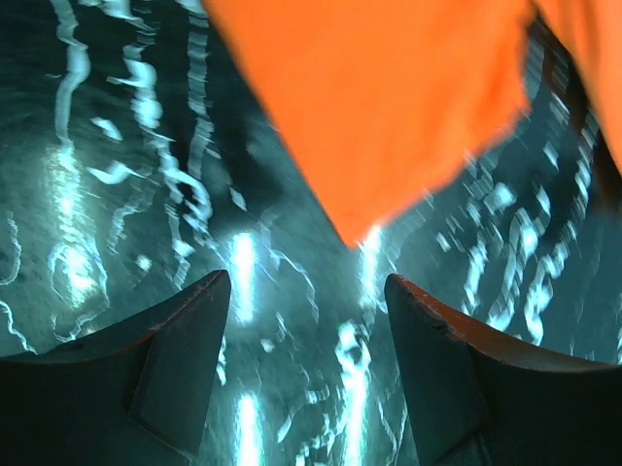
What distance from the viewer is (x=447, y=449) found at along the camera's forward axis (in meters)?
0.085

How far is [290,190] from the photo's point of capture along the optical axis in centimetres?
21.1

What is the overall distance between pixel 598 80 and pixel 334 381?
0.863ft

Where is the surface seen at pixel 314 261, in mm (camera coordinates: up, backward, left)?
(-15, -229, -1)

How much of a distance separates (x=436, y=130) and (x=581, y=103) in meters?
0.126

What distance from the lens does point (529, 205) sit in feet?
0.904

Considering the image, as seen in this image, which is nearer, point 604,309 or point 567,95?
point 567,95

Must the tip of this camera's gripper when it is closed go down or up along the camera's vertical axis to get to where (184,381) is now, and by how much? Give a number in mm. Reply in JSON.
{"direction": "down", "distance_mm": 18}

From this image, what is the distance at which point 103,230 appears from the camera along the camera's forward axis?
18.5 cm

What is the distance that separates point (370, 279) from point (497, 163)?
0.116m

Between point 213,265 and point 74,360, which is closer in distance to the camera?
point 74,360

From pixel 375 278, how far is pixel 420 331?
14.1 cm

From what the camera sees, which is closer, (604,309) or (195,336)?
(195,336)

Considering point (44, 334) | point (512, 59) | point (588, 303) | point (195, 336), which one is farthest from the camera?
point (588, 303)

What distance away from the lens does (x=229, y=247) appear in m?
0.209

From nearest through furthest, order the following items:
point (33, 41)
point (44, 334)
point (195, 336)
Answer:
point (195, 336), point (33, 41), point (44, 334)

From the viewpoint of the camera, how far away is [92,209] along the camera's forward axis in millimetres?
180

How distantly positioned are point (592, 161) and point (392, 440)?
0.267 m

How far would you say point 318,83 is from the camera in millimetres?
197

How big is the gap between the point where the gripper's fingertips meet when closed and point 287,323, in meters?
0.095

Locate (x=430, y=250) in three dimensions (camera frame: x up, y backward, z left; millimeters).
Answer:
(-10, -257, -80)

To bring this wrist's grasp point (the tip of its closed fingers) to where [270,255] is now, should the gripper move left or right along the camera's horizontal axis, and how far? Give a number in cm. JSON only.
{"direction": "left", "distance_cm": 2.2}

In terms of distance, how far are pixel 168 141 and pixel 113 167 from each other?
28 mm

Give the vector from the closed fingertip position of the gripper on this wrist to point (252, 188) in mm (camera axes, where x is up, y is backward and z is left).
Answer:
(45, -54, 30)

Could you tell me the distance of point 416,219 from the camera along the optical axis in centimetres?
24.6

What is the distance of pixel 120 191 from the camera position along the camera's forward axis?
18.2 cm

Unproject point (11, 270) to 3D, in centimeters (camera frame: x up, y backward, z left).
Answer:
(-1.6, -17.6, 14.2)
